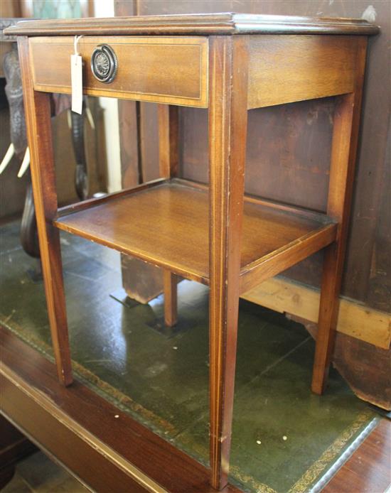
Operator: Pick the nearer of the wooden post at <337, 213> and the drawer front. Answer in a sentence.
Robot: In this photo, of the wooden post at <337, 213> and the drawer front, the one closer to the camera is the drawer front.
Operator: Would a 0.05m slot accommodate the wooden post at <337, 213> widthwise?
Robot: yes
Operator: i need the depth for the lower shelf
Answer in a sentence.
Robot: The z-distance from the camera to the lower shelf is 1.56m.
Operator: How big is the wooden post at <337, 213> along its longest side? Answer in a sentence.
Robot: Based on the photo, the length of the wooden post at <337, 213> is estimated at 0.68m.
